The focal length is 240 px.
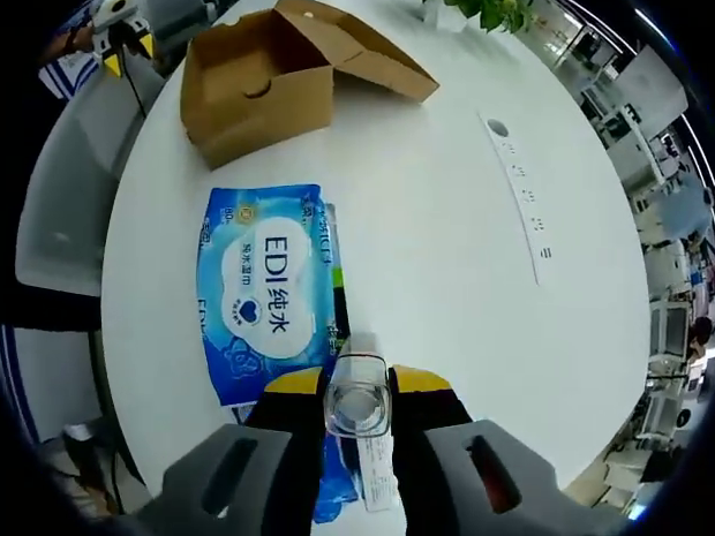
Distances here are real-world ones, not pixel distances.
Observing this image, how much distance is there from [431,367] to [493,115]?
0.396m

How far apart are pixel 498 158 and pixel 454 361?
278 mm

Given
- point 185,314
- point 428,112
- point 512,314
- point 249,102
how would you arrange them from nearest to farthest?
1. point 249,102
2. point 185,314
3. point 512,314
4. point 428,112

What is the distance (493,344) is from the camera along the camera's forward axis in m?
0.224

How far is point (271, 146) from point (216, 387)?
10.00 inches

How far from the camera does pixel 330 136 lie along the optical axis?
256 mm

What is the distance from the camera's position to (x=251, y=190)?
182 millimetres

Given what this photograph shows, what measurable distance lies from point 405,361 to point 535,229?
0.244m

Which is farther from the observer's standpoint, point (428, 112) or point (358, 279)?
point (428, 112)

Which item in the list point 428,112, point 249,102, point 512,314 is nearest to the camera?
point 249,102

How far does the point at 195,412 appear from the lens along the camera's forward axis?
17.7cm

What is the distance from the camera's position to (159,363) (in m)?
0.182

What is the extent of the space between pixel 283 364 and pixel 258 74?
405 millimetres

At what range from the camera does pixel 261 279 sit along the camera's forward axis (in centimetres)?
17.7

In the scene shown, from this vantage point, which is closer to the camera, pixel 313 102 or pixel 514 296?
pixel 313 102

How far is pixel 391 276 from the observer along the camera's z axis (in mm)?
228

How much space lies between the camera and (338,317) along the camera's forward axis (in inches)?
8.25

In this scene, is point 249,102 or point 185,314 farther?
point 185,314

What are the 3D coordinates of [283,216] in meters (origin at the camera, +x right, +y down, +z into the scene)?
(-0.061, -0.042, 0.190)

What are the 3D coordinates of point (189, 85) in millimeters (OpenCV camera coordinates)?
(-208, -223, 180)

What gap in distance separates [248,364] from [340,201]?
6.87 inches

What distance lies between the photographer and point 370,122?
267 mm

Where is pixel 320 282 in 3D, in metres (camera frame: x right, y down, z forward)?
(-0.028, 0.011, 0.182)
